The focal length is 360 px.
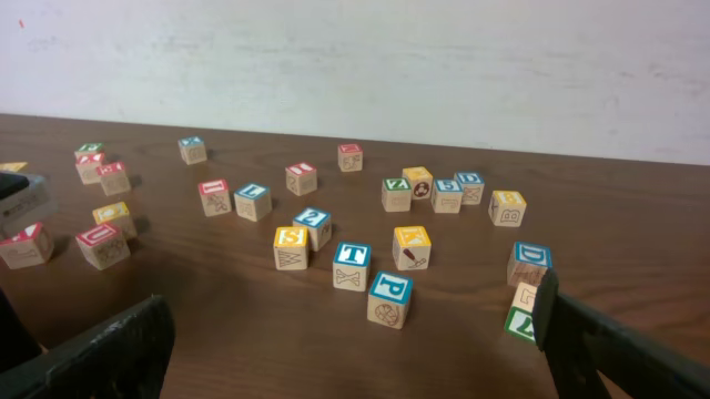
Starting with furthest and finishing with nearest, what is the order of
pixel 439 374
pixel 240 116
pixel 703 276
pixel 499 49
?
1. pixel 240 116
2. pixel 499 49
3. pixel 703 276
4. pixel 439 374

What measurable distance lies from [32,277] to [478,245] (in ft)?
1.442

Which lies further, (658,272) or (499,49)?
(499,49)

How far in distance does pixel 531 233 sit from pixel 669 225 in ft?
0.594

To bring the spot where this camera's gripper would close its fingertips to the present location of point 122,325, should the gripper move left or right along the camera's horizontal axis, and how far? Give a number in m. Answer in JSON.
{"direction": "left", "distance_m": 0.047}

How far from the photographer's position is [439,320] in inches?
11.88

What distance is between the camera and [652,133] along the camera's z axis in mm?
557

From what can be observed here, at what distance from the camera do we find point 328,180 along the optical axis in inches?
19.69

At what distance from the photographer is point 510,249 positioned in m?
0.383

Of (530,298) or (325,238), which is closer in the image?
(530,298)

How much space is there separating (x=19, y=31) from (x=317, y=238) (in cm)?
67.8

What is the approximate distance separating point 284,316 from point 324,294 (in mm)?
41

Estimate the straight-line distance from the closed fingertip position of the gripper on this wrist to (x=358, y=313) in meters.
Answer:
0.220

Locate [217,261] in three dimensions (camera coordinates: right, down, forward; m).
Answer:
(-0.133, 0.063, 0.358)

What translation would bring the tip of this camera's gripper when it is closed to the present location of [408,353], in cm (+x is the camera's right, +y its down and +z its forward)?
(4.4, 8.4, 18.0)

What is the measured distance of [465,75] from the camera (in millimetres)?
547

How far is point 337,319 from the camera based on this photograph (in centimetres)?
30.0

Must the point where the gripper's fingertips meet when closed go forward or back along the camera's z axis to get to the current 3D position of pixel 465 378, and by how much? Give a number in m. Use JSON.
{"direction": "forward", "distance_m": 0.163}

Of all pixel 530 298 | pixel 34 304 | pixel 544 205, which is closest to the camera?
pixel 530 298

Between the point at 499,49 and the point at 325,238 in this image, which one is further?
the point at 499,49

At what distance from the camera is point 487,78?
545 mm

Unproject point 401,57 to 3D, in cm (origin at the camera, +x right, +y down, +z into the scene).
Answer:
(7.5, -21.4, 54.6)

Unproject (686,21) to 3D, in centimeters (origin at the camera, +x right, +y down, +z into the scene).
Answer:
(44.7, -23.6, 47.9)

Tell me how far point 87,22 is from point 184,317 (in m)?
0.572

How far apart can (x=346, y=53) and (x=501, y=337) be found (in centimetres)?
44.6

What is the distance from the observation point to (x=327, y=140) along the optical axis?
0.617 metres

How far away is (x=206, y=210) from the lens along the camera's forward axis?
416mm
